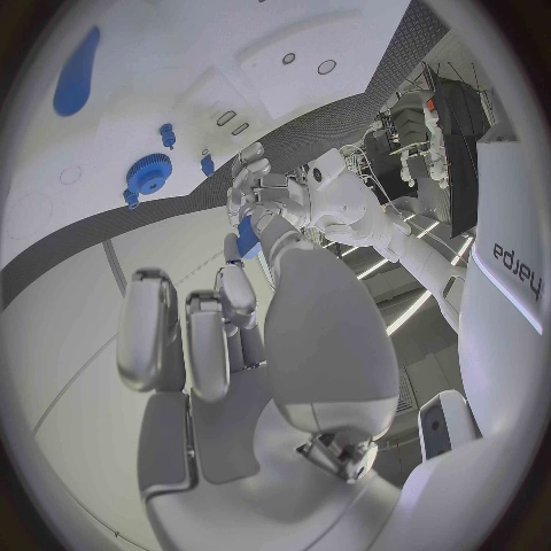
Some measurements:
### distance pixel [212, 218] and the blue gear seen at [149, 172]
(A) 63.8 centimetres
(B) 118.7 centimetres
B

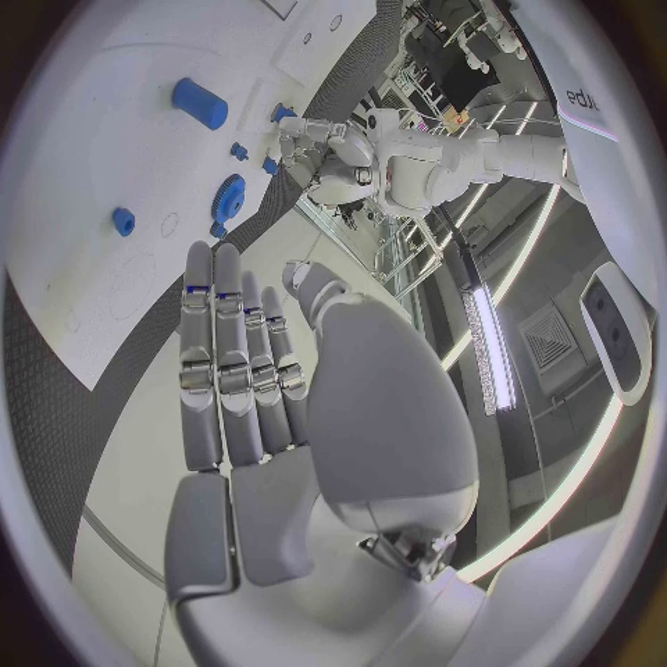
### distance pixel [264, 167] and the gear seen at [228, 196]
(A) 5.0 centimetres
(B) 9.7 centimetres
B

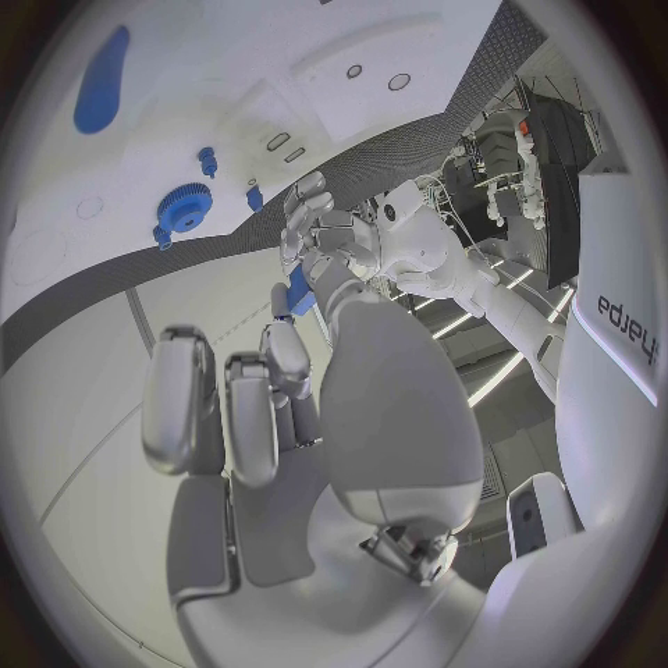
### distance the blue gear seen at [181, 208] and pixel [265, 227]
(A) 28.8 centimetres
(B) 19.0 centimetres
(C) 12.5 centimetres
A

